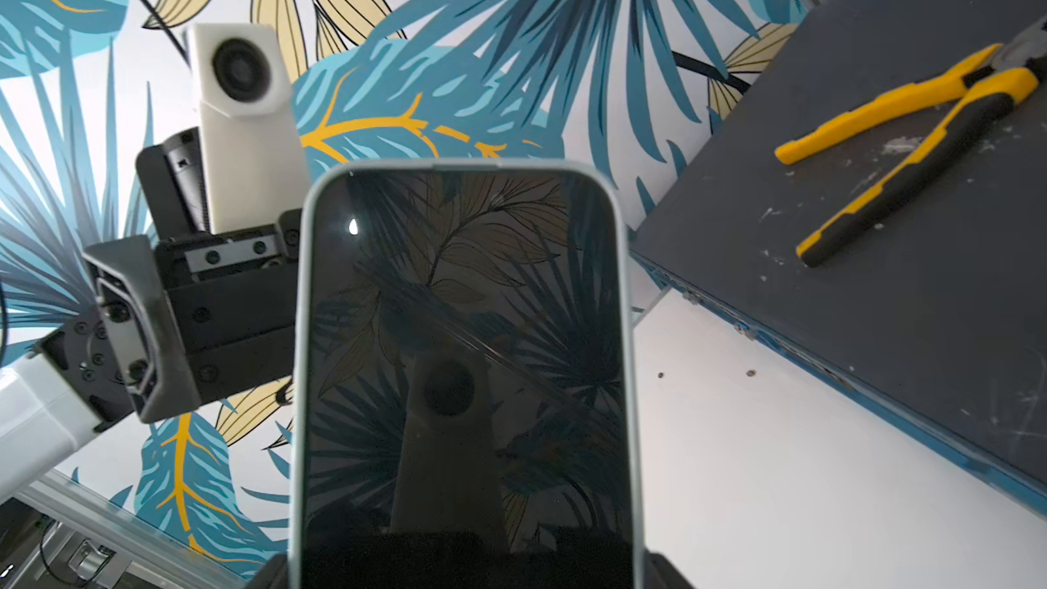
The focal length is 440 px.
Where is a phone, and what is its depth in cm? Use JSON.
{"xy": [463, 552], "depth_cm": 9.0}
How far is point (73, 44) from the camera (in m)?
0.438
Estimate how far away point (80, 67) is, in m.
0.444
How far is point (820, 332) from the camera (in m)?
0.262
